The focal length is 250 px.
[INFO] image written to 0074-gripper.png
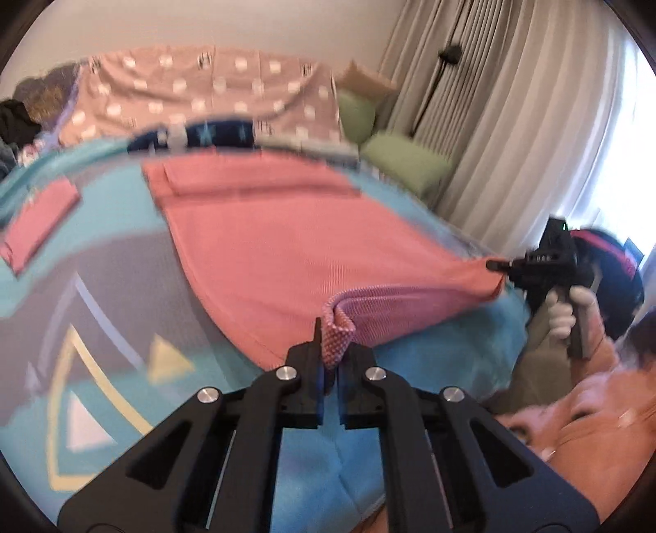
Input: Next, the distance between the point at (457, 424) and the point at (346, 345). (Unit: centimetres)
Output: 5.1cm.
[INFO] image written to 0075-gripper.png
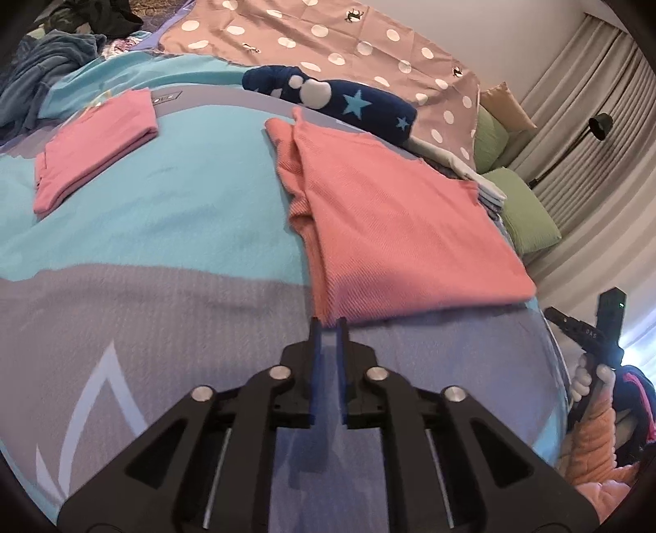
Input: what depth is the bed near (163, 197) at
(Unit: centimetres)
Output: 15.3cm.
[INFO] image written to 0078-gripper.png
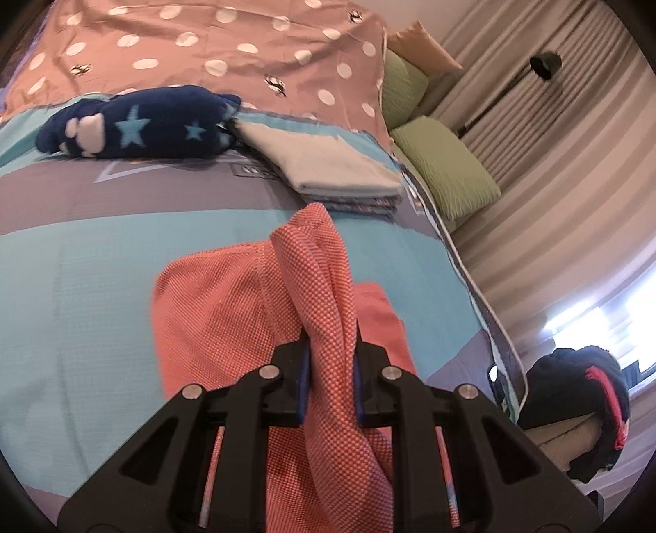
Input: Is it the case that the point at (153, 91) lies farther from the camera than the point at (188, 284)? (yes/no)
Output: Yes.
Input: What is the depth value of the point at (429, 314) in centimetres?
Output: 34.5cm.
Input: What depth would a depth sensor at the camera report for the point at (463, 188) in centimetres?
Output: 86.8cm.
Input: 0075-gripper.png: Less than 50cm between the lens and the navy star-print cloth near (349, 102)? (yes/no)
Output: Yes.
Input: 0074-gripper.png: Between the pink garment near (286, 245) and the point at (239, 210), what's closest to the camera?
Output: The pink garment near (286, 245).
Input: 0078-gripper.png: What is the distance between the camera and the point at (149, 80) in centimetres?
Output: 35.1cm.
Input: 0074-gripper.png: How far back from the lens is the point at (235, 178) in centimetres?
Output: 37.6cm.
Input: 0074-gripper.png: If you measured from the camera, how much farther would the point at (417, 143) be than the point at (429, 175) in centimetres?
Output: 26.5cm.
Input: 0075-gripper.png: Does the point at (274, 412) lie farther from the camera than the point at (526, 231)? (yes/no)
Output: No.
